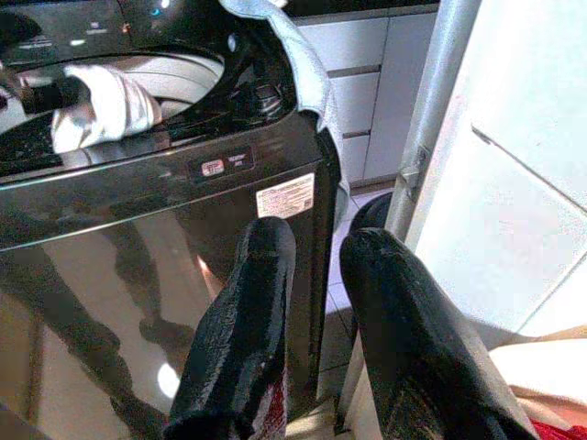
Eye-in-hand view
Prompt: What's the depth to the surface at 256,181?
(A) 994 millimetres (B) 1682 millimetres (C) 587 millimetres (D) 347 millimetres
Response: D

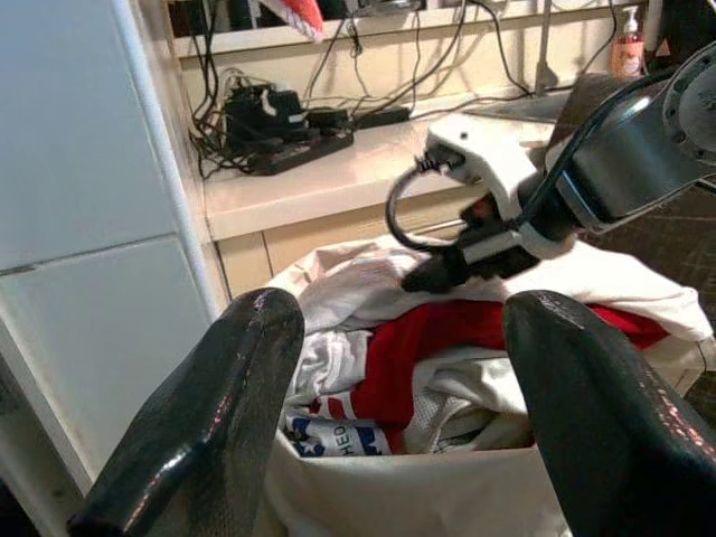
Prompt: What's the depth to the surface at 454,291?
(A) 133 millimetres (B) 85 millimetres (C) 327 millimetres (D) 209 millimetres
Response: C

